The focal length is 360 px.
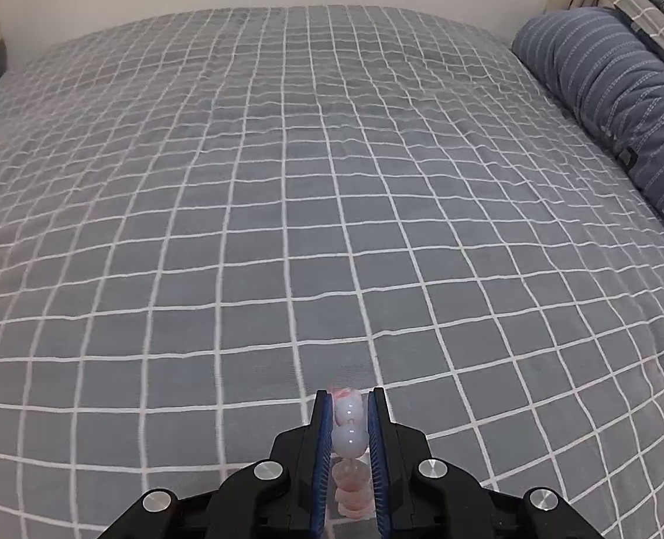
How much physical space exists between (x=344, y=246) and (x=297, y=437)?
0.209m

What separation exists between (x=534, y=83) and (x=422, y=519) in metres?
0.950

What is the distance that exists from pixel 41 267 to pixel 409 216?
0.343 meters

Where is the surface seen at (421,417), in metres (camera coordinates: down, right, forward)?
(0.086, 0.053, 0.193)

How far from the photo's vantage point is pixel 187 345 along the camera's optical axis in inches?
8.45

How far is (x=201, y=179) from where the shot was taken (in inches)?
13.27

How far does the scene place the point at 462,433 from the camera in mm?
187

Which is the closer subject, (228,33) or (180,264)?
(180,264)

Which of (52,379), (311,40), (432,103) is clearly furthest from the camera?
(311,40)

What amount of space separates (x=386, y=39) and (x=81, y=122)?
620 millimetres

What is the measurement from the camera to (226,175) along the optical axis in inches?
13.53

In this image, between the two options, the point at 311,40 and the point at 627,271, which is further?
the point at 311,40

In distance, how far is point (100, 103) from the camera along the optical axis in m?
0.486

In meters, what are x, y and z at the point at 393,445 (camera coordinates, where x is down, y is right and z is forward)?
(0.043, 0.015, 0.080)

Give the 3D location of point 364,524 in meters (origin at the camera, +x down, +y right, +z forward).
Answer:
(0.129, 0.016, 0.150)

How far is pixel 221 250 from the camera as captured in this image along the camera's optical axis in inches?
10.75

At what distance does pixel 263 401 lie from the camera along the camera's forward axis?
194mm

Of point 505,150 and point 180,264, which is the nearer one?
point 180,264

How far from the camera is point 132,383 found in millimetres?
192

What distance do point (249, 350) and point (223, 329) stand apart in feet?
0.079

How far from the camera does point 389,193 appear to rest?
13.47 inches

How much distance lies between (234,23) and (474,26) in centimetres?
66.6

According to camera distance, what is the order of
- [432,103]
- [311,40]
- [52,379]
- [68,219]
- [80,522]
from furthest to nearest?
[311,40]
[432,103]
[68,219]
[52,379]
[80,522]
